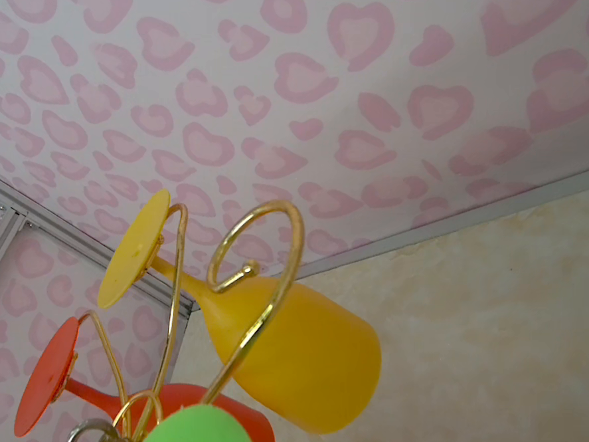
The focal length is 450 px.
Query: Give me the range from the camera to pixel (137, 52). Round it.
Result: Somewhere near 0.49 m.
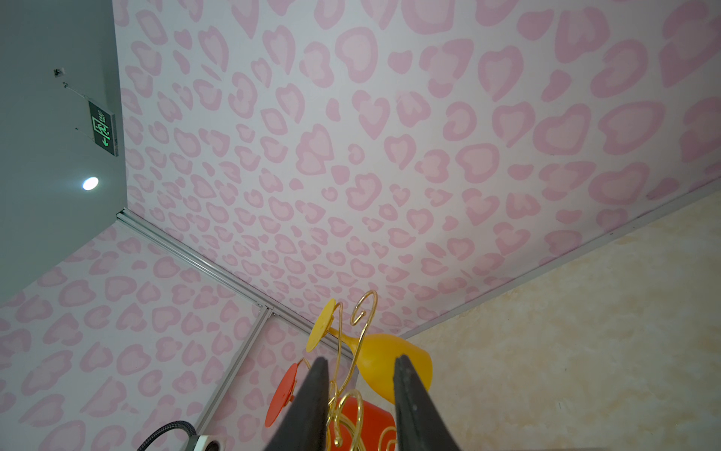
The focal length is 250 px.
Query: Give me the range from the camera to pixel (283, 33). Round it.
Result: Somewhere near 0.42 m.
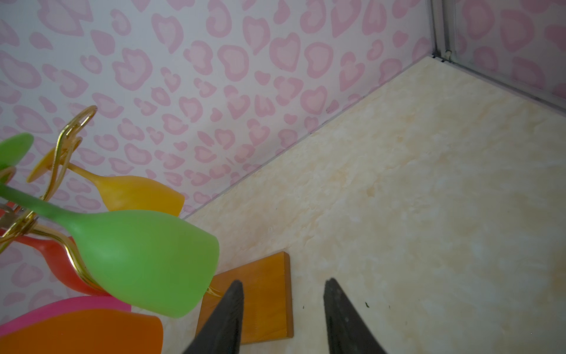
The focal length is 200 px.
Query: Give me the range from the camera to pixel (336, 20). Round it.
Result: Somewhere near 0.42 m.
